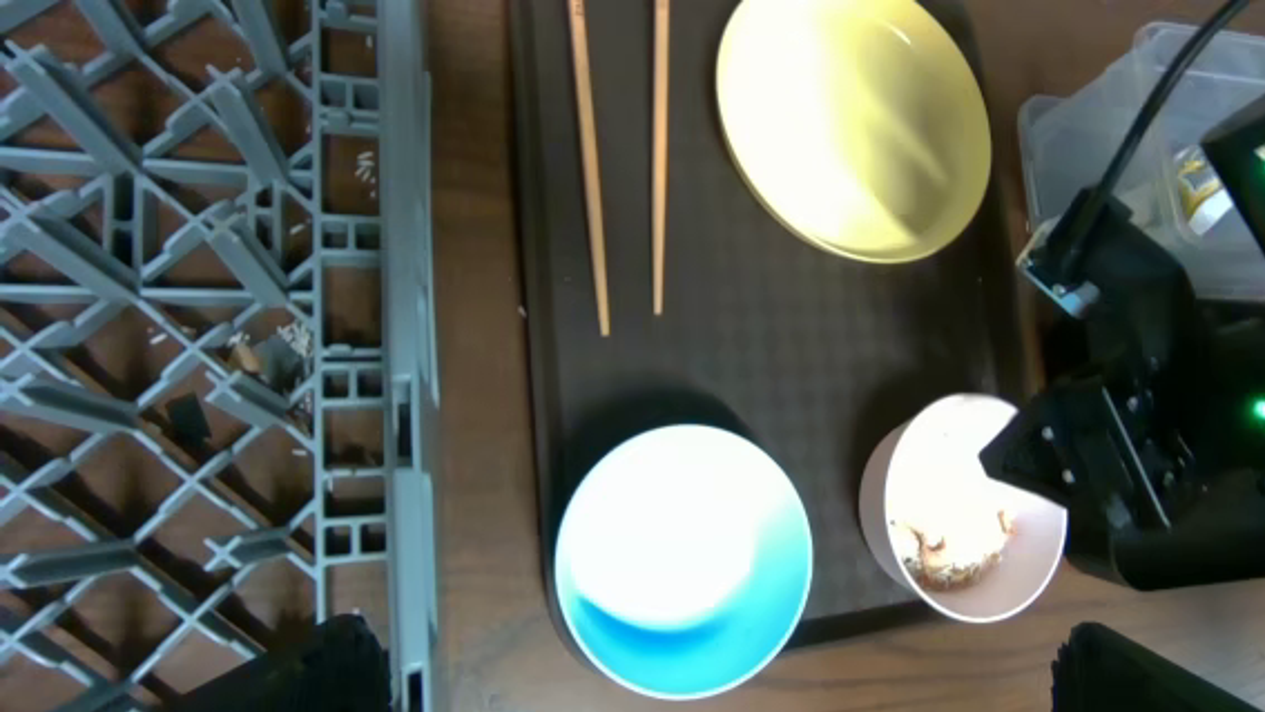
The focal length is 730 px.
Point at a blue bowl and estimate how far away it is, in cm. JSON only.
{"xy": [686, 536], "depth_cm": 36.7}
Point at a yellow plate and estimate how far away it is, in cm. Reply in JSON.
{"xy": [851, 97], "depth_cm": 44.3}
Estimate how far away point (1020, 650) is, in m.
0.439
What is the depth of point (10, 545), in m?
0.275
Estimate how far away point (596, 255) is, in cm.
37.2
